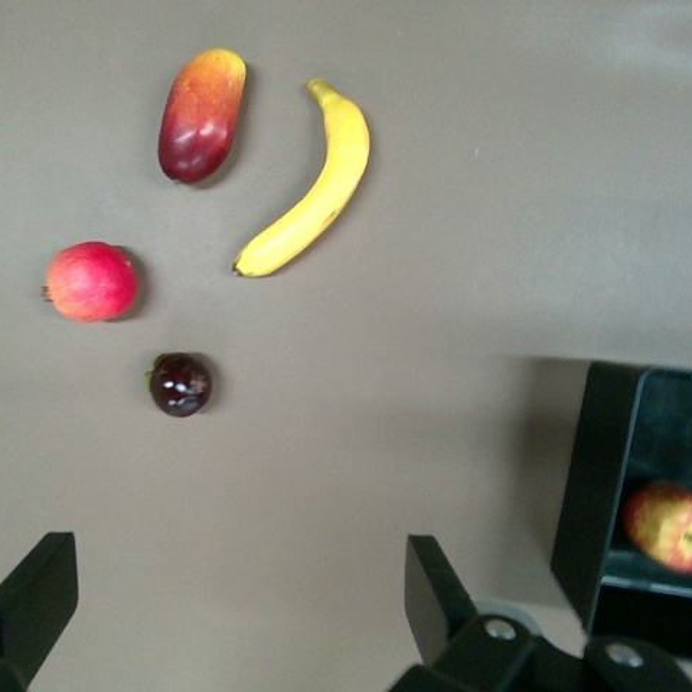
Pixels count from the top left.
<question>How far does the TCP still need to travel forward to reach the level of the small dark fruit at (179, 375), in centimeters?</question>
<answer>The along-axis distance from the fingertips to the small dark fruit at (179, 375) works out to 35.4cm.</answer>
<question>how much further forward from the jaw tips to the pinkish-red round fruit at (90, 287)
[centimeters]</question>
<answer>Looking down the gripper's axis, the fingertips are behind the pinkish-red round fruit at (90, 287) by 34.5cm.</answer>
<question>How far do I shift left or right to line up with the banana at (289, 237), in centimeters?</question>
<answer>Laterally, the banana at (289, 237) lies away from the gripper tips by 2.2cm right.</answer>
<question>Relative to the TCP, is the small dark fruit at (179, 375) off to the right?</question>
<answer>Nope.</answer>
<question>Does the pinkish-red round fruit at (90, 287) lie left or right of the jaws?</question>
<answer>To center on the pinkish-red round fruit at (90, 287), the arm must translate left.</answer>
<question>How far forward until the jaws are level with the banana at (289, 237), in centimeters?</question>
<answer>The approach depth from the fingertips to the banana at (289, 237) is about 35.3cm.</answer>
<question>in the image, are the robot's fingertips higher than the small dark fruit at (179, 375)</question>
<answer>Nope.</answer>
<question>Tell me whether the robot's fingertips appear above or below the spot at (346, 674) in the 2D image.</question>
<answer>The robot's fingertips appear above the spot at (346, 674) in the 2D image.</answer>
